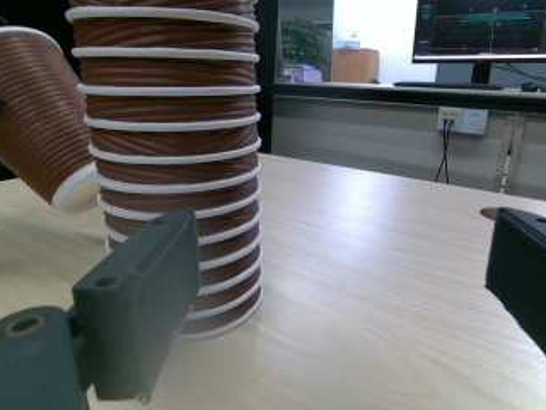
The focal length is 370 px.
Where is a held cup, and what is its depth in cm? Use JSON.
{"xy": [31, 111], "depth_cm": 23.5}
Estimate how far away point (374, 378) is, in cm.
17.6
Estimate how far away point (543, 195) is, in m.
1.264
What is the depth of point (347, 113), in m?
1.607
